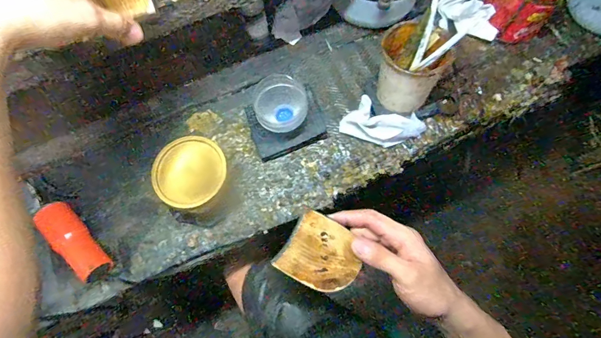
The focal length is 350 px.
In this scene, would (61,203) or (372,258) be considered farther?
(61,203)

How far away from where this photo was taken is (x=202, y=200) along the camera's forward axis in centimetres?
43.7

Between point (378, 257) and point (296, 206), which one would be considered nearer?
point (378, 257)

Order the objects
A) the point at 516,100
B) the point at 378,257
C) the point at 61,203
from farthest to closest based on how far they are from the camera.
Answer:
the point at 516,100 > the point at 61,203 > the point at 378,257

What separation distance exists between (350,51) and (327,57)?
0.142ft

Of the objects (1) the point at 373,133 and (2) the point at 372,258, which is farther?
(1) the point at 373,133

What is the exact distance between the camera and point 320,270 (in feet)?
1.227

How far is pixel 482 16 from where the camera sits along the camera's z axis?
59.0 cm

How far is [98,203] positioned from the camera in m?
0.516

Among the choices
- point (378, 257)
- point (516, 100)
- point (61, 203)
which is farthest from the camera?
point (516, 100)

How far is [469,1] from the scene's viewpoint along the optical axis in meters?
0.580

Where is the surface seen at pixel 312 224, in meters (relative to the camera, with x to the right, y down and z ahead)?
(0.014, 0.061, 0.378)

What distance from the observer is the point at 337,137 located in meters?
0.546

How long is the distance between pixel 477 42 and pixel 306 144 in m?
0.355

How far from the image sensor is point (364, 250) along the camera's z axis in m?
0.366

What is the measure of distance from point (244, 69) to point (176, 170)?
23.9 cm

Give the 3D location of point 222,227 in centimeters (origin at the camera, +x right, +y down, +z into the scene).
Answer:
(-11.4, 8.5, 50.7)

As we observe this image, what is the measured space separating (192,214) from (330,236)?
0.231m

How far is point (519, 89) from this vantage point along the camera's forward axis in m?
0.551

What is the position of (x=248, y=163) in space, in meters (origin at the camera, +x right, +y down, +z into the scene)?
(-0.082, -0.009, 0.544)

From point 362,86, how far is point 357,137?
102mm

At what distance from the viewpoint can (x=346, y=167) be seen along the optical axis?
0.528m

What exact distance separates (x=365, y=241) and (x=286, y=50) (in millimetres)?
375
